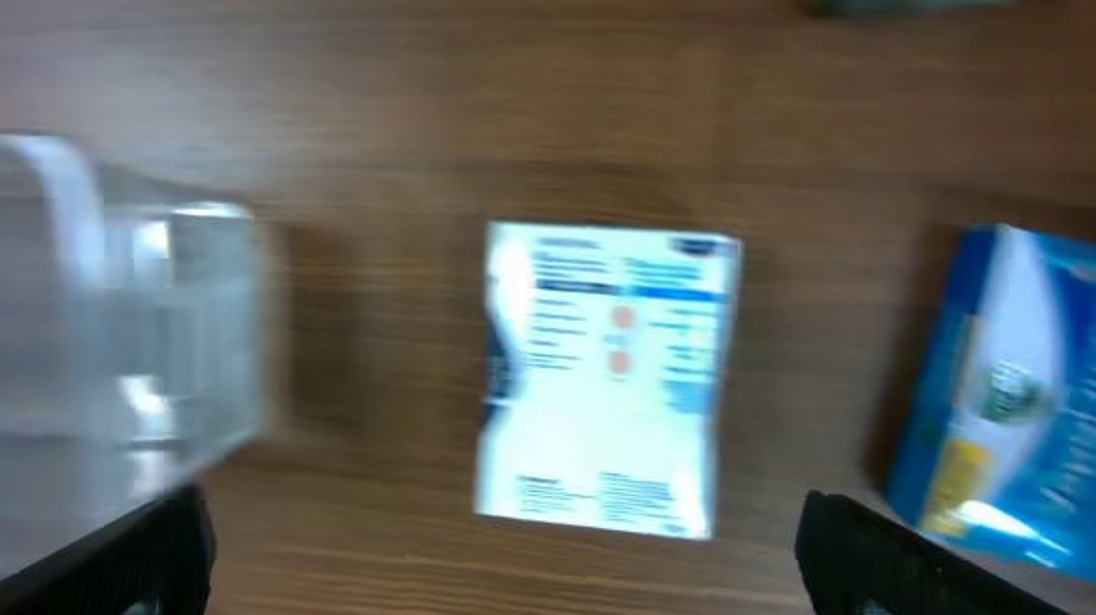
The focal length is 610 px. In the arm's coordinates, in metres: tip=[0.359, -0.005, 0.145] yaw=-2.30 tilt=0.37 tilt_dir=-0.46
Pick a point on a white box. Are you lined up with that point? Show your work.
White box: pixel (606, 376)
Going straight down, the gripper lands at: (557, 369)
Gap right in the image ≈ 0.017 m
Gap up in the image ≈ -0.001 m
Image right, in the arm's axes = (cos(yaw), sin(yaw)) = (cos(-2.30), sin(-2.30)) = (-0.666, -0.746)
Image up, in the arm's axes = (-sin(yaw), cos(yaw)) = (0.746, -0.666)
Move = gap right × image right + gap up × image up = 0.017 × (-0.666, -0.746) + (-0.001) × (0.746, -0.666) = (-0.012, -0.012) m
Target = tip + move = (0.359, -0.005) + (-0.012, -0.012) = (0.347, -0.017) m
Distance to move = √((-0.012)² + (-0.012)²) = 0.017 m
Lined up (within 0.02 m)? 0.017 < 0.02, so yes
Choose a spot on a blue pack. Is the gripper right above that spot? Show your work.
Blue pack: pixel (1006, 410)
Going straight down, the gripper lands at: (557, 369)
Gap right in the image ≈ 0.151 m
Gap up in the image ≈ -0.011 m
Image right, in the arm's axes = (cos(yaw), sin(yaw)) = (cos(-2.30), sin(-2.30)) = (-0.666, -0.746)
Image up, in the arm's axes = (-sin(yaw), cos(yaw)) = (0.746, -0.666)
Move = gap right × image right + gap up × image up = 0.151 × (-0.666, -0.746) + (-0.011) × (0.746, -0.666) = (-0.109, -0.105) m
Target = tip + move = (0.359, -0.005) + (-0.109, -0.105) = (0.250, -0.110) m
Distance to move = √((-0.109)² + (-0.105)²) = 0.151 m
Lined up (within 0.02 m)? 0.151 ≥ 0.02, so no
